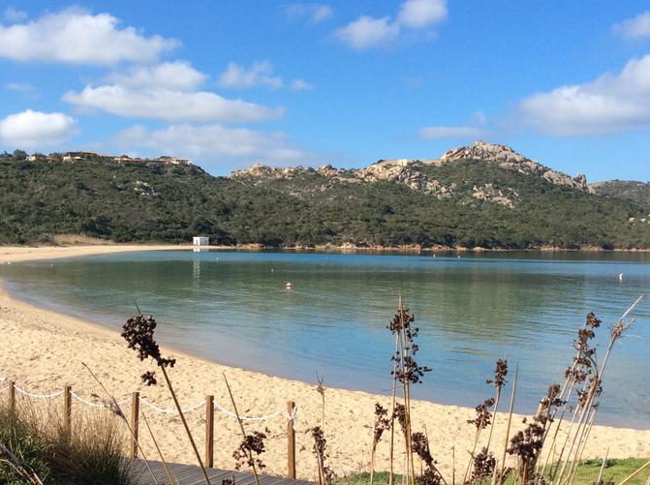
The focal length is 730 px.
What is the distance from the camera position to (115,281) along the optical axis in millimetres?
42481

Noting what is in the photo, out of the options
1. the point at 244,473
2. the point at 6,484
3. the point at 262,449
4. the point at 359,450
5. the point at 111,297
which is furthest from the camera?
the point at 111,297

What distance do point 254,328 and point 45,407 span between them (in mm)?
15269

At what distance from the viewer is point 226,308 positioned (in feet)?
104

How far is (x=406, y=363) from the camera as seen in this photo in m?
1.75

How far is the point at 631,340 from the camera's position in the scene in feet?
88.6

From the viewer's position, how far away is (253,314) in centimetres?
2996

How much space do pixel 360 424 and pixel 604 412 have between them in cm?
685

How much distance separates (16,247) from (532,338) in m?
60.5

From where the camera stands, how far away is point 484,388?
17008mm

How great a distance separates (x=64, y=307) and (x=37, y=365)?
1446 cm

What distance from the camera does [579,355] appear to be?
2.07 m

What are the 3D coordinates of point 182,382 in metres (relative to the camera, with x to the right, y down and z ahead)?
(-2.88, 2.85, 14.49)

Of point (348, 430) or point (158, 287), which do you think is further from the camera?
point (158, 287)

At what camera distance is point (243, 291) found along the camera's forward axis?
39424 mm

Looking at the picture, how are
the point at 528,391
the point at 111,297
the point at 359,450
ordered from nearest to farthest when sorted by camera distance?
1. the point at 359,450
2. the point at 528,391
3. the point at 111,297

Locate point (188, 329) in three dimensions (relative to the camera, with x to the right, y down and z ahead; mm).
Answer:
(-4705, 3009, 24743)

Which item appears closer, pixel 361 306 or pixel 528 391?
pixel 528 391

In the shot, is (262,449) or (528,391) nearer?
(262,449)

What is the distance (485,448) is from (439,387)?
16.0 meters

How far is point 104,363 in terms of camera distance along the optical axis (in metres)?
15.9

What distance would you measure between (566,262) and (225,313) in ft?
191

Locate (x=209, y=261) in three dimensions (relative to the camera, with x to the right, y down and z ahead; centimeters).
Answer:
(-1102, 188, 6899)
